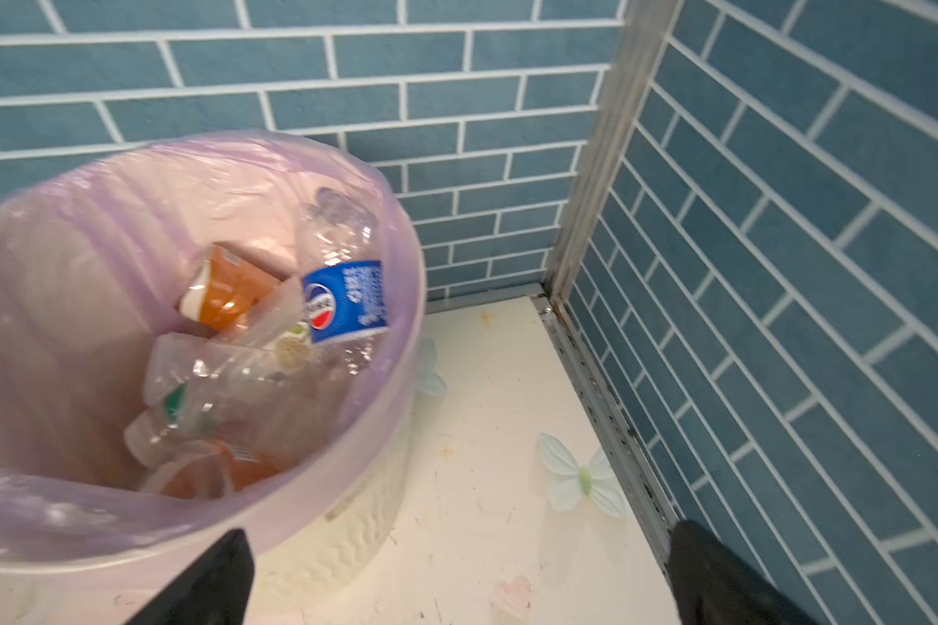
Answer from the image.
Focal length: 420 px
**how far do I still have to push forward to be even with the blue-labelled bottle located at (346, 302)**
about 17.7 centimeters

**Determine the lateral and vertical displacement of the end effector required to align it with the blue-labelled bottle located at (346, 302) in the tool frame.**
6.8 centimeters to the left, then 3.3 centimeters down

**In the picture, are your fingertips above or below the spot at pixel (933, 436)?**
below

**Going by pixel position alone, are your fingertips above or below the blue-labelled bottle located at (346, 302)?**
below

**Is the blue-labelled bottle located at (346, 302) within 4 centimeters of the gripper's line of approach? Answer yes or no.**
no

